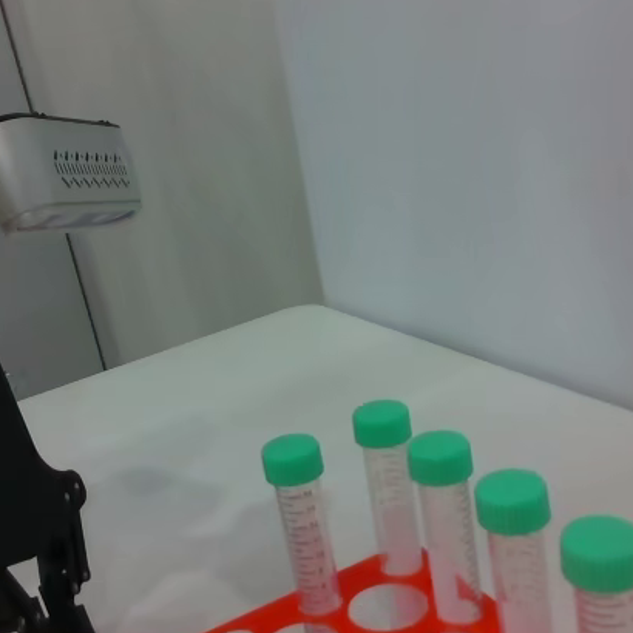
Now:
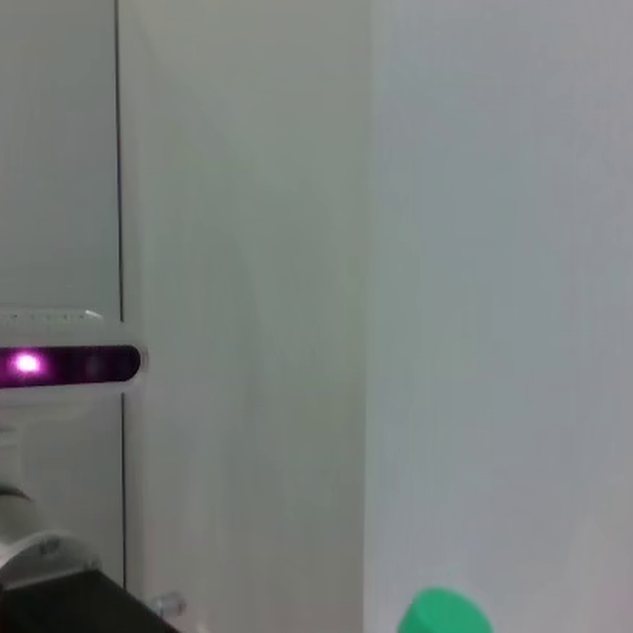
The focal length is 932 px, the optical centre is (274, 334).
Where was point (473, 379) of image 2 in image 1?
out of view
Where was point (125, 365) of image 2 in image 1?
moved
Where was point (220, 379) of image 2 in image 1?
[135, 101]
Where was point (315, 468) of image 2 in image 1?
[251, 165]
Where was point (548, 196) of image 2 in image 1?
out of view
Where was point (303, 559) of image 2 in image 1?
[258, 259]
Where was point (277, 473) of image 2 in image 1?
[214, 182]
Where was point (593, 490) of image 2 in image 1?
[527, 75]
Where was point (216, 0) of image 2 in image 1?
out of view
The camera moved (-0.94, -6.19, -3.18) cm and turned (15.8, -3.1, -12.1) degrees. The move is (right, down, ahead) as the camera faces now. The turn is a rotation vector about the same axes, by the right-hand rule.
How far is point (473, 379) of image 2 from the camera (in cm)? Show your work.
Same point in image 1: out of view, so can't triangulate
Depth ≈ 74.4 cm
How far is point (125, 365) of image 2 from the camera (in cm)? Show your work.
Same point in image 1: it moved, so can't triangulate
Depth ≈ 38.2 cm
